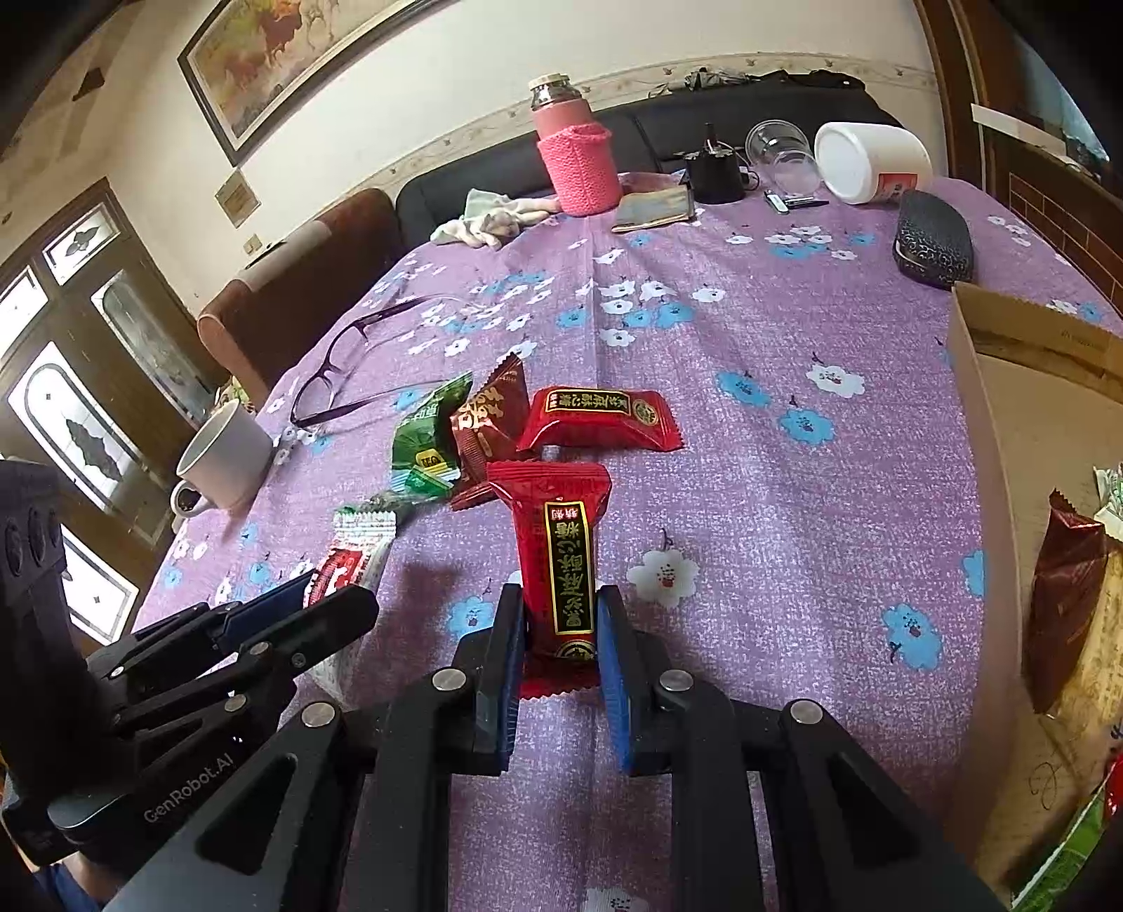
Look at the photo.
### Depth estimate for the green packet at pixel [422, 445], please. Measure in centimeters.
20.7

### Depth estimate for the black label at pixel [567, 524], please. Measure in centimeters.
11.4

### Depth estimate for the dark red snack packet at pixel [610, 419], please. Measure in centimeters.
17.7

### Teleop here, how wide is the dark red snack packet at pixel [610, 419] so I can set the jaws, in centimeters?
2.5

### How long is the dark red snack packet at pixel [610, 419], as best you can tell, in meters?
0.064

